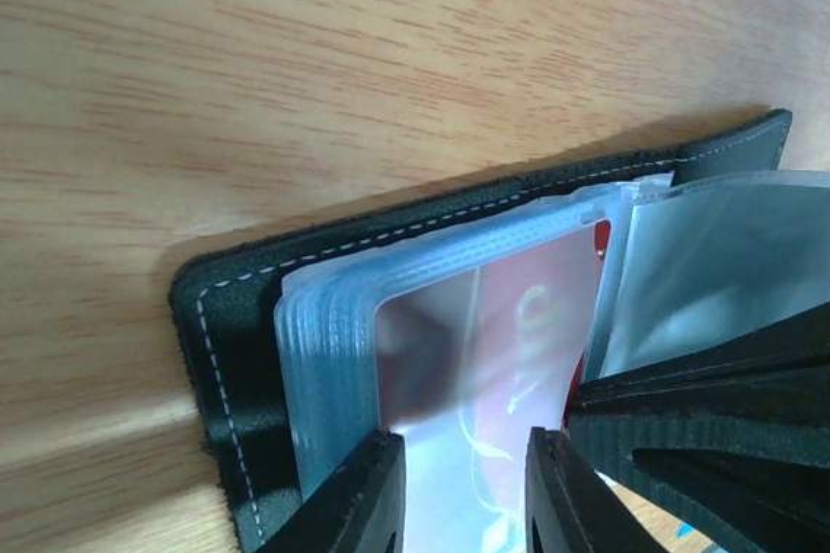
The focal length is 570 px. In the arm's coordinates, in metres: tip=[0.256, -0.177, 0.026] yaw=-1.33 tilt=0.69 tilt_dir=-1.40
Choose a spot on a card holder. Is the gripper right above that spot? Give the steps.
Card holder: at (224, 293)
Going straight down, the gripper lands at: (433, 430)
Gap right in the image ~ -0.027 m
Gap up in the image ~ 0.036 m
Image right, in the arm's axes = (cos(yaw), sin(yaw)) = (cos(-1.33), sin(-1.33)) = (0.238, -0.971)
Image up, in the arm's axes = (-sin(yaw), cos(yaw)) = (0.971, 0.238)
Move = gap right * image right + gap up * image up = -0.027 * (0.238, -0.971) + 0.036 * (0.971, 0.238) = (0.029, 0.035) m
New position = tip + move = (0.256, -0.177) + (0.029, 0.035) = (0.285, -0.142) m
Length of the move = sqrt(0.029**2 + 0.035**2) = 0.045 m
Lined up (within 0.02 m)? 0.045 >= 0.02, so no
